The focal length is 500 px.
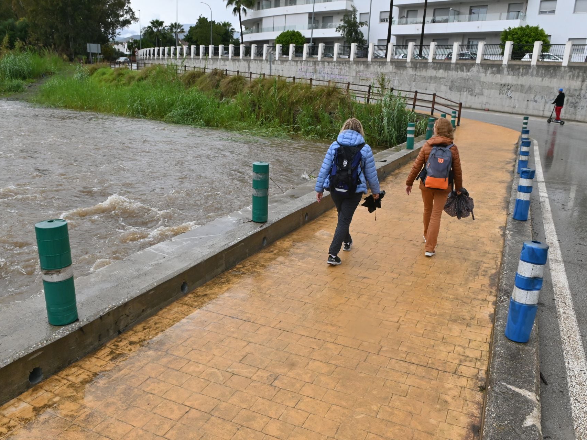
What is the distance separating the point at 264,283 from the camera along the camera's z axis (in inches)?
206

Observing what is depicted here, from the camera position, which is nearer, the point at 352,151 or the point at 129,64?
the point at 352,151

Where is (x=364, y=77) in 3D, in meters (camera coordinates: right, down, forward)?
(5.37, -10.77, 38.09)

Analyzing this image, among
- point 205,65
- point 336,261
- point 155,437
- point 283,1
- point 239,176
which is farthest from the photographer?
point 283,1

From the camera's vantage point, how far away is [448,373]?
375 cm

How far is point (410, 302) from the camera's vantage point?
4.90 metres

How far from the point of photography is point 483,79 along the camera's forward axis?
31.9 m

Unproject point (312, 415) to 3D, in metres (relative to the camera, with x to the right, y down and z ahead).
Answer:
(0.12, 1.26, 3.24)

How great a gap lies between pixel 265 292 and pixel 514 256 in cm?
307

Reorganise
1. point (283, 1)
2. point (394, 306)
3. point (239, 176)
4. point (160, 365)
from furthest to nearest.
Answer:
1. point (283, 1)
2. point (239, 176)
3. point (394, 306)
4. point (160, 365)

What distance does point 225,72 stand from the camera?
94.6 feet

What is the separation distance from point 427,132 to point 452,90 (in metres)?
19.8

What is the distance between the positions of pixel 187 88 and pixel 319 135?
1095 cm

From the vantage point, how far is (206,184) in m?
11.3

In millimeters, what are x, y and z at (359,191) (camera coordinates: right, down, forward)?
(723, -311, 5507)

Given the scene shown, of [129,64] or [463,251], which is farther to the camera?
[129,64]

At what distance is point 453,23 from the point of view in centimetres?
4857

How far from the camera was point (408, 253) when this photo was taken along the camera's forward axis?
20.5 feet

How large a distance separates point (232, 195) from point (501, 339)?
7.22 meters

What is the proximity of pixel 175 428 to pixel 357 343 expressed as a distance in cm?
163

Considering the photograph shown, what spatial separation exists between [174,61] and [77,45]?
25.8 m

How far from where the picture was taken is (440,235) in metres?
7.03

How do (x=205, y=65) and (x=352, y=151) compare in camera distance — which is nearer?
(x=352, y=151)
